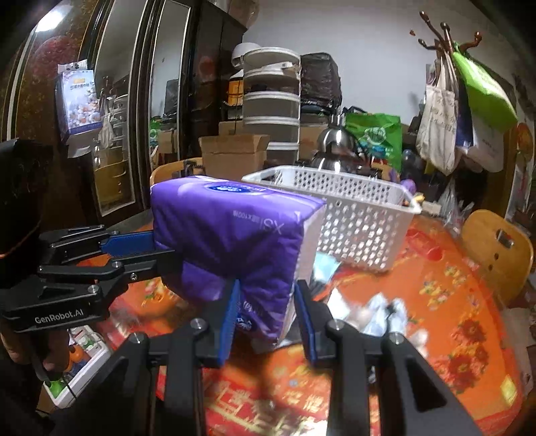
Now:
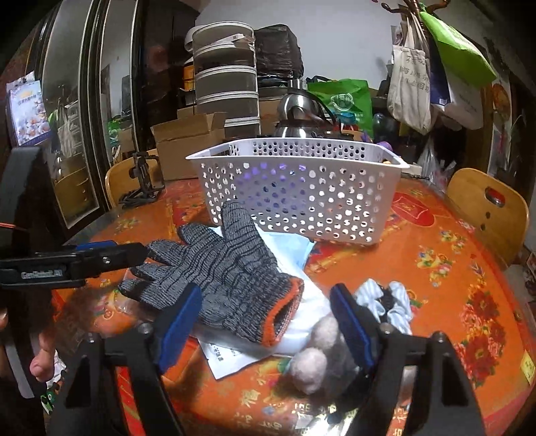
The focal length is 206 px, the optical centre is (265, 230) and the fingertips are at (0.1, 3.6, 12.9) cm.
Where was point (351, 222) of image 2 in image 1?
[370, 251]
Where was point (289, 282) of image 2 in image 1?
[319, 290]
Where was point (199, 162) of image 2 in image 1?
[251, 183]
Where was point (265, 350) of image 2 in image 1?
[295, 337]
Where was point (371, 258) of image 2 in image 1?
[383, 281]
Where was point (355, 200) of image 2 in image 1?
[376, 233]
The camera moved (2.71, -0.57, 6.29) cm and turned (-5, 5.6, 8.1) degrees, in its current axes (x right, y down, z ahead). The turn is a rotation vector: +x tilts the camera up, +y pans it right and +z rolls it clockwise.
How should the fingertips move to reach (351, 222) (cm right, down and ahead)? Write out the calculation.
Same point in image 1: (370, 251)
Lens distortion: too large to triangulate
Depth by eye ≈ 24.5 cm
Right of the camera ≈ 10.9 cm
Down from the camera ≈ -1.0 cm
Offset = (right, down, depth) - fingertips = (10.9, -1.0, 24.5) - (0.1, 3.6, 12.9) = (10.8, -4.6, 11.6) cm
Between the fingers? no
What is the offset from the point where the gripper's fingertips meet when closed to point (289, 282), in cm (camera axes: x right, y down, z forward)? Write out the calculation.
Same point in image 1: (319, 290)
Lens distortion: too large to triangulate
Depth by eye ≈ 14.8 cm
Right of the camera = (x - centre x) * depth / focal length = (289 - 265) * 14.8 / 206 = 1.7 cm
Down from the camera = (y - centre y) * depth / focal length = (282 - 230) * 14.8 / 206 = 3.7 cm
Offset = (right, down, depth) - fingertips = (1.7, 3.7, 14.8) - (0.1, 3.6, 12.9) = (1.6, 0.1, 1.9) cm
Between the fingers? no
